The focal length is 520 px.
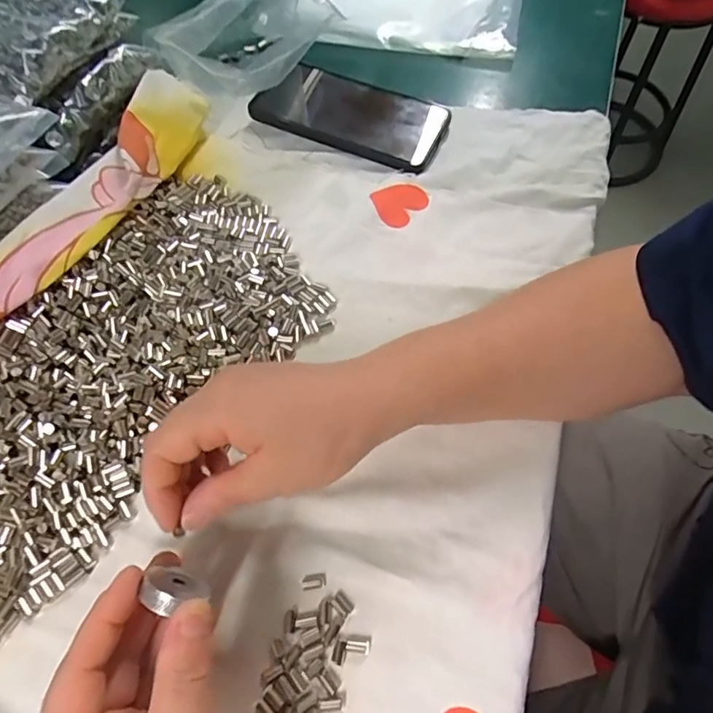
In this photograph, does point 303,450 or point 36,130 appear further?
point 36,130

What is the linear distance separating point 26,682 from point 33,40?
40.0cm

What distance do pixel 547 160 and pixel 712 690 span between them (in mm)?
365

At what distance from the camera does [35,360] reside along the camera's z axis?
0.320 m

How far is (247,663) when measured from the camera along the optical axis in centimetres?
25.5

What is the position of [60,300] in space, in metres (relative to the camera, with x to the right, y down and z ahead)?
(-0.191, -0.036, 0.338)

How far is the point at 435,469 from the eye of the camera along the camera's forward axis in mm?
303

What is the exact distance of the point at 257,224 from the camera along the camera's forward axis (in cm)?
40.2

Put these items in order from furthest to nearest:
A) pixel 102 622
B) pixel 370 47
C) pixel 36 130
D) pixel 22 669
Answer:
pixel 370 47 → pixel 36 130 → pixel 22 669 → pixel 102 622

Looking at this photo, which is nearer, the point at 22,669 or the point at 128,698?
the point at 128,698

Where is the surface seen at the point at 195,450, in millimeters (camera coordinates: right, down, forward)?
(-70, 41, 227)

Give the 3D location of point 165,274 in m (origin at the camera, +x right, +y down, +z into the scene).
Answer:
(-0.131, -0.056, 0.358)

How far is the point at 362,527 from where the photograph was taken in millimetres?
285

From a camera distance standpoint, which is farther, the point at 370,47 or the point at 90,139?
the point at 370,47

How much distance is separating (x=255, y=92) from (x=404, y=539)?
0.378 m

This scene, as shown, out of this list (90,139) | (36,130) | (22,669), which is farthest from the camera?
(90,139)

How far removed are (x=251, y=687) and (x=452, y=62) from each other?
1.758 ft

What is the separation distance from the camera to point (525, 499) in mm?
293

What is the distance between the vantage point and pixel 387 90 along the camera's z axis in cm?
46.7

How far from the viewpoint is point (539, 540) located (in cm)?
28.3

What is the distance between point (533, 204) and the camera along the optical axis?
15.89 inches

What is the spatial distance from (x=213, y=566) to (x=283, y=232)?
238 millimetres

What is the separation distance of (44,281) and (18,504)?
0.138m
